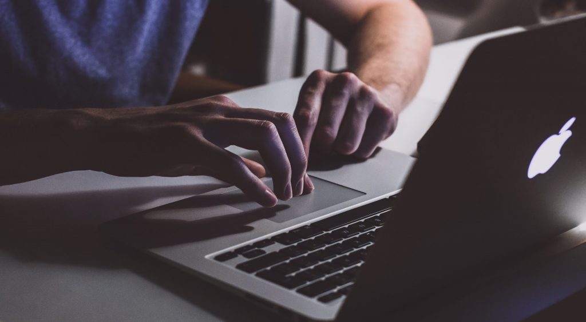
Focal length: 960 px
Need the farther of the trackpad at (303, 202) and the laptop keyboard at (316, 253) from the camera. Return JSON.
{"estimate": "trackpad"}
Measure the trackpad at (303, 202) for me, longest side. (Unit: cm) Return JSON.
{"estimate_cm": 12.9}
